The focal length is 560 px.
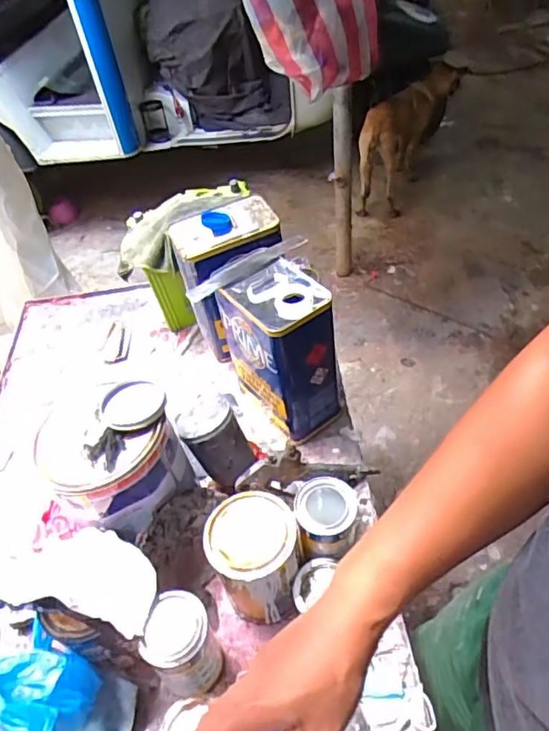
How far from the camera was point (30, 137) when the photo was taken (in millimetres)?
2367

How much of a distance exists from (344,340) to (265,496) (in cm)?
144.2

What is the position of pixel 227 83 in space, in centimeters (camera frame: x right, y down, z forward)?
(-21.6, -130.0, 252.8)

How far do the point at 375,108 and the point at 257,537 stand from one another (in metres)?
2.115

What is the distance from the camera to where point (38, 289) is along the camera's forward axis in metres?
1.497

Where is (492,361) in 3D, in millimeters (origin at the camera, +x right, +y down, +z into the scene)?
(762, -13, 1933)

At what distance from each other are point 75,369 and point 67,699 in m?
0.615

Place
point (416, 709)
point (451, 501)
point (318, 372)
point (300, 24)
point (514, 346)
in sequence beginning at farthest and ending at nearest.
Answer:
point (514, 346), point (300, 24), point (318, 372), point (416, 709), point (451, 501)

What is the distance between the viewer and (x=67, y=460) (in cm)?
65.1

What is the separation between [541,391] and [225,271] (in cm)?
51.6

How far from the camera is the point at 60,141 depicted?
2.411m

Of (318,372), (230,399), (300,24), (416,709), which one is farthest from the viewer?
(300,24)

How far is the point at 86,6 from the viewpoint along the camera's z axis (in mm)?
1904

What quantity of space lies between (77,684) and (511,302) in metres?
2.024

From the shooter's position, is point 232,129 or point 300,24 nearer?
point 300,24

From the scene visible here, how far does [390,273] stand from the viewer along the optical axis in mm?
2342

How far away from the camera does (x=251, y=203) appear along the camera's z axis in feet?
3.033

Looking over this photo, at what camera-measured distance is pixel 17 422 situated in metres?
0.998

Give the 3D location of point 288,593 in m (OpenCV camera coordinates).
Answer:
(0.018, 0.275, 0.683)

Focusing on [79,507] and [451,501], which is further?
[79,507]

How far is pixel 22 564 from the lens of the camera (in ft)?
2.617

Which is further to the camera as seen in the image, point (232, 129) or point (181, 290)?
point (232, 129)

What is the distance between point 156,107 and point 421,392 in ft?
5.615
